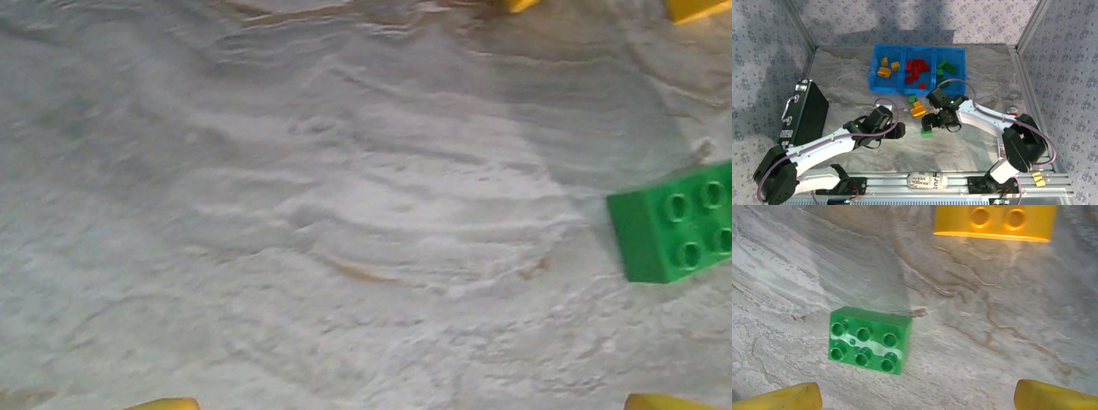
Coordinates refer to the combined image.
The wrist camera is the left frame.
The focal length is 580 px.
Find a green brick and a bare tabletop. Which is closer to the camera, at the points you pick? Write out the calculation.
Green brick: pixel (690, 220), depth ≈ 18.9 cm
Bare tabletop: pixel (292, 226), depth ≈ 16.4 cm
Comparison: 16.4 < 18.9
Closer to the camera: bare tabletop
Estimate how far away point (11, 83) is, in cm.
14.3
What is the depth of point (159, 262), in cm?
15.2
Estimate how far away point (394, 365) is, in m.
0.172
